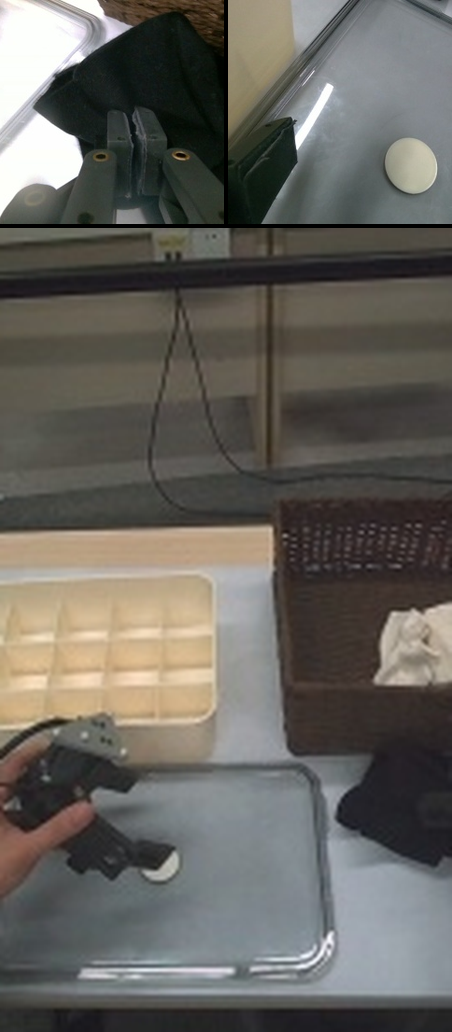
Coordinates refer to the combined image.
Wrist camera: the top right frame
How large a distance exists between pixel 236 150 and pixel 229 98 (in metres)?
0.054

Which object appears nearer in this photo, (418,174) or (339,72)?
(418,174)

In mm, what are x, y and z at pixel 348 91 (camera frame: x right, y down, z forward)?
(6, -14, 147)

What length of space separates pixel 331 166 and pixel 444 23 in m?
0.170

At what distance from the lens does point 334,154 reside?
0.128 metres

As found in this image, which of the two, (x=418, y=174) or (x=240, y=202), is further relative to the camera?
(x=418, y=174)

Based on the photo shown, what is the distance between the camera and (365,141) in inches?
5.23

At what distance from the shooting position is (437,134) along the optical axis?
13.8cm

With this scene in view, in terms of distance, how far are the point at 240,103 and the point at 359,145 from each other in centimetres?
7.4

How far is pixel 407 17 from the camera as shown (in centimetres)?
18.2

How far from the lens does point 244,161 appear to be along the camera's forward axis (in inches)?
2.46

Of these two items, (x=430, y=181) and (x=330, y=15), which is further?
(x=330, y=15)

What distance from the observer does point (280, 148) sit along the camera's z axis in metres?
0.079

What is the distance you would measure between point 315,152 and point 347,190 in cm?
3.0

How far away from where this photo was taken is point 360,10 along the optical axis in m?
0.180

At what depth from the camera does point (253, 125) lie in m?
0.132

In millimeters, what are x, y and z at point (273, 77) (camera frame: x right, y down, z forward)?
(-44, -23, 143)
